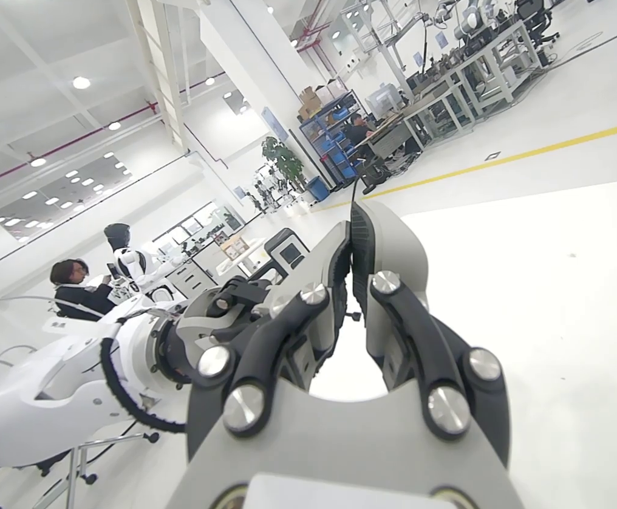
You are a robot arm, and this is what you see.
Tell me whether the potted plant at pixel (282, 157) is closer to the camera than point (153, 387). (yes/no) no
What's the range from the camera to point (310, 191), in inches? I'd estimate 211.8 inches.
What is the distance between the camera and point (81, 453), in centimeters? The camera is 261.8 centimeters from point (81, 453).
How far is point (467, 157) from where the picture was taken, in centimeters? I'd say 255.0 centimeters.
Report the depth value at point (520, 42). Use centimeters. Close to 304.4 centimeters.
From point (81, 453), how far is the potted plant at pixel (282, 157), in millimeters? Approximately 4593 millimeters.
